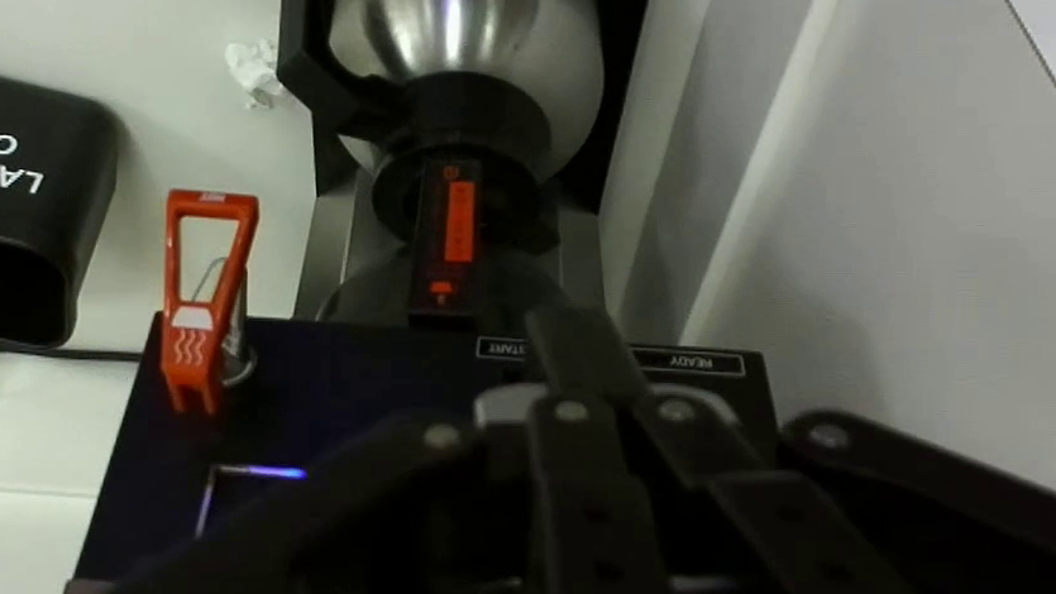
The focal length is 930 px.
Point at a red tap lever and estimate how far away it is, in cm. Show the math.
Position in the image: (202, 326)
Opposite edges: (164, 300), (243, 305)
Apparent span = √((243 − 164)² + (305 − 300)²) = 79 px
Physical span ≈ 2.3 cm
Distance = focal length × physical span / apparent span = 930 × 2.3 / 79 = 27.1 cm
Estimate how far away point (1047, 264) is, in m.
0.28
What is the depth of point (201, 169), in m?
0.74
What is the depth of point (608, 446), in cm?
12.0
